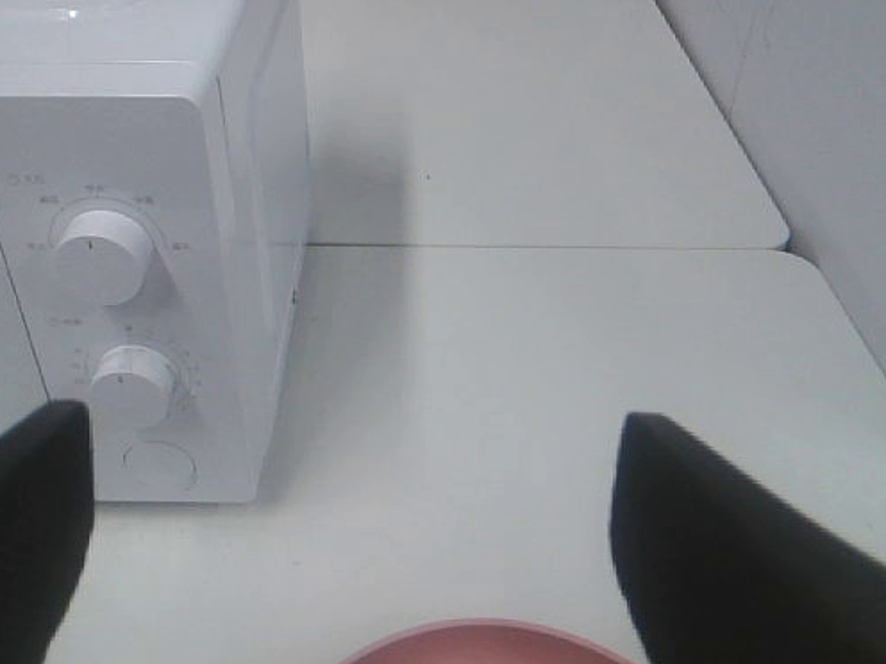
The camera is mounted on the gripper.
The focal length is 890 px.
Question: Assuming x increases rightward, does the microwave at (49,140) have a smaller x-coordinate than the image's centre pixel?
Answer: yes

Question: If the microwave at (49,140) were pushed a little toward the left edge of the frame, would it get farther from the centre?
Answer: yes

